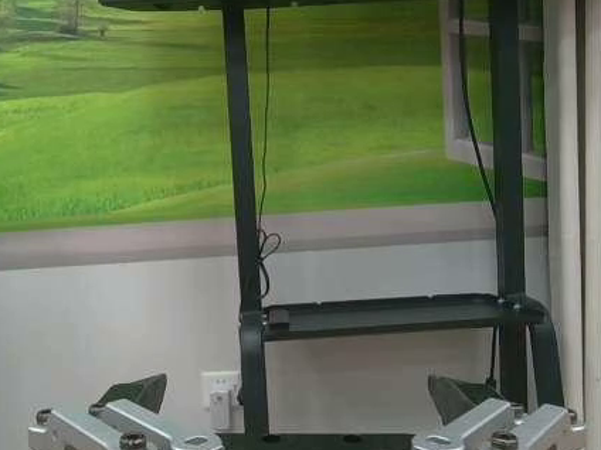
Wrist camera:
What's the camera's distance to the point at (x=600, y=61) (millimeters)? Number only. 1081
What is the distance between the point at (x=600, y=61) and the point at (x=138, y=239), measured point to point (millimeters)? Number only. 987
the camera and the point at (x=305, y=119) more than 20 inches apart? Yep.
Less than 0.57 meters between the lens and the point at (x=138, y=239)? Nope.
